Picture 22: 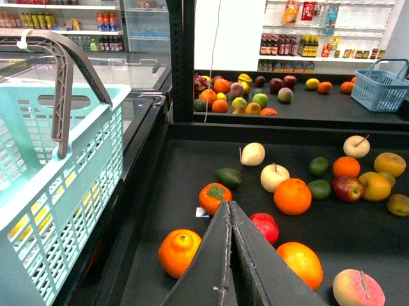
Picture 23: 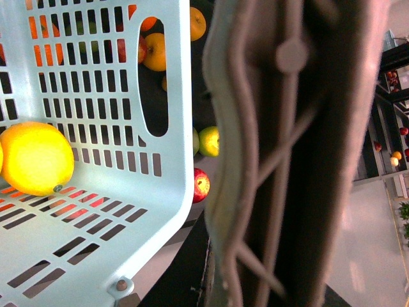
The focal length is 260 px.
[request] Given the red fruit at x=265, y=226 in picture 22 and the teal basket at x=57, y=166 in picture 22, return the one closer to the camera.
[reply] the teal basket
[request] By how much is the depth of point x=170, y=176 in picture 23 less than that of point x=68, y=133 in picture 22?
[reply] 0.038 metres
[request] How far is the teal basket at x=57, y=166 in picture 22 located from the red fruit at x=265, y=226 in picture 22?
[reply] 0.448 metres
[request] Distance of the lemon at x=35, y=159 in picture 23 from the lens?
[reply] 0.244 metres
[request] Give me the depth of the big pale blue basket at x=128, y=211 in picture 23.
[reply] 0.242 metres
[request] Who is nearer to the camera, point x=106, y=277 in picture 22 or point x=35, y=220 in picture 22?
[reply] point x=35, y=220 in picture 22
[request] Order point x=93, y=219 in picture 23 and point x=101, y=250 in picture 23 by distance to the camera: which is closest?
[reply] point x=101, y=250 in picture 23
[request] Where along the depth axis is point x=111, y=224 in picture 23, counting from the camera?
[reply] 0.225 metres
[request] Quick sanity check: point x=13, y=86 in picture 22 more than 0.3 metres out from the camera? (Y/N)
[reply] Y
